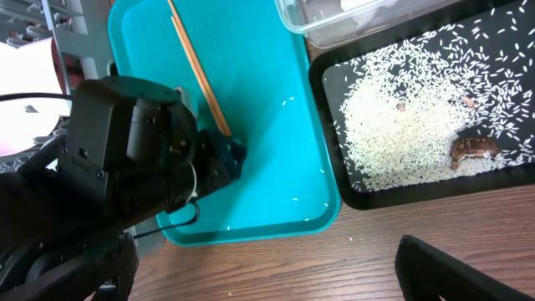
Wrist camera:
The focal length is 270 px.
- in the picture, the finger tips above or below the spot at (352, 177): below
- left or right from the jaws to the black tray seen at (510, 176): right
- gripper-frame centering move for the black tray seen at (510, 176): right: 25.3 centimeters and down: 7.0 centimeters
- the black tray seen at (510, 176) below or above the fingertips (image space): above
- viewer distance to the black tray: 27.9 centimeters
